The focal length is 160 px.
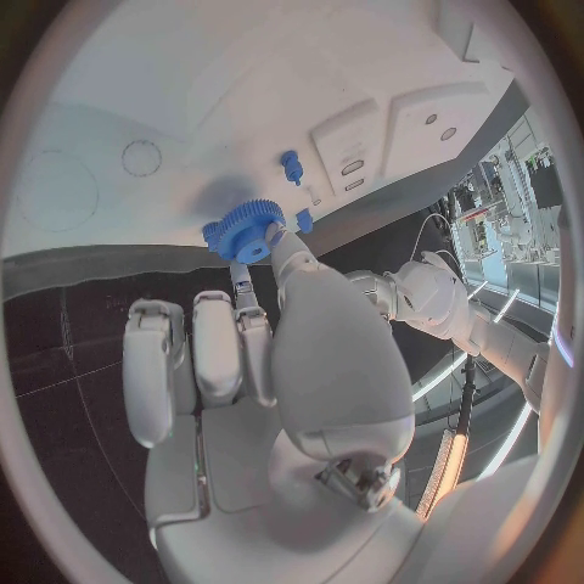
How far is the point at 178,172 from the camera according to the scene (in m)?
0.086

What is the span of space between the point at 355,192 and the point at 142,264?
0.298 m

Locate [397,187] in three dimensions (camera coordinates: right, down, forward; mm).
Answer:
(197, -146, 231)

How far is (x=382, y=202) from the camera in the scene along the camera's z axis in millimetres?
283

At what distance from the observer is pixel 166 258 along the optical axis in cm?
18.4

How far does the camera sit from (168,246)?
0.162 metres

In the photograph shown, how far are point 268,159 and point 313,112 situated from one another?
4.6 cm

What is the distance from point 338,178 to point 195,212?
0.485 ft

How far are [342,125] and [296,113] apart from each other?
0.035 m

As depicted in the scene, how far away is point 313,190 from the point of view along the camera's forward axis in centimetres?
17.0

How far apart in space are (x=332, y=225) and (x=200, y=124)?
31.6cm

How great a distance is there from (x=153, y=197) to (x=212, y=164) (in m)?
0.050

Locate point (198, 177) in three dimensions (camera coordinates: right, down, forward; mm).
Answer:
(-64, -67, 100)

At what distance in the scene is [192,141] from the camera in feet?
0.236

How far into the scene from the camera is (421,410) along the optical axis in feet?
6.856

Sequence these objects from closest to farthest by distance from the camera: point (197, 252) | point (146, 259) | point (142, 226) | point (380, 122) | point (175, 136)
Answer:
point (175, 136)
point (380, 122)
point (142, 226)
point (146, 259)
point (197, 252)

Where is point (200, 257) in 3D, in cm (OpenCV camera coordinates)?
(-13.4, -4.2, 23.4)

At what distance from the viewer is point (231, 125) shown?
0.245 feet

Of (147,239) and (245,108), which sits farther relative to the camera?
(147,239)

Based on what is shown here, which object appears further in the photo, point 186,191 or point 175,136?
point 186,191

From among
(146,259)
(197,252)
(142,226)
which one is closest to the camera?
(142,226)

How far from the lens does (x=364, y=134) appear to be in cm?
10.0

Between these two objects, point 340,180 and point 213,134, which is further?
point 340,180
